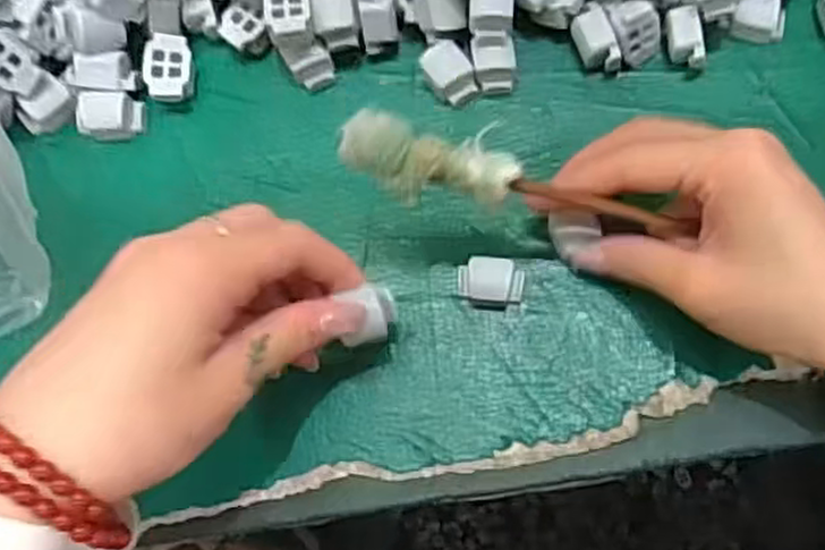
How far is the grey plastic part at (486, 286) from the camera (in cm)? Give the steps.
Edges: (457, 283), (524, 283)
Real size ≈ 2.7 cm
Size in pixels = 524 - 457 = 67 px
Focal length ≈ 810 px
Depth = focal length * real size / size in pixels = 810 * 2.7 / 67 = 32.6 cm
